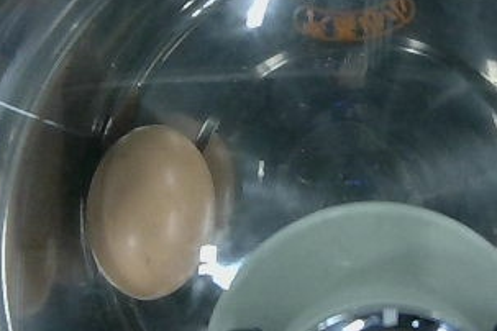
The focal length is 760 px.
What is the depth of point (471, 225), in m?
0.283
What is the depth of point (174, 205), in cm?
25.2
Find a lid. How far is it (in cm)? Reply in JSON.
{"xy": [433, 9], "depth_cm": 25.9}
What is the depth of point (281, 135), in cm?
28.1
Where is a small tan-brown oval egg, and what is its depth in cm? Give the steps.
Location: (148, 208)
Endpoints: (119, 287), (179, 133)
Span in pixels = √((179 - 119)² + (287 - 133)²) = 165 px
True span ≈ 5.4 cm
Depth = focal length × true span / span in pixels = 760 × 5.4 / 165 = 24.9 cm
